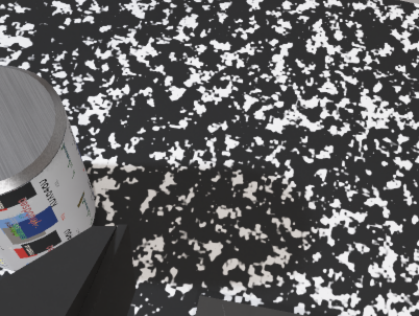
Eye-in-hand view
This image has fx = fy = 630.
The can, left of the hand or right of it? left
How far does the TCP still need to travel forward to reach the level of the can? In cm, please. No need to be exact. 15 cm
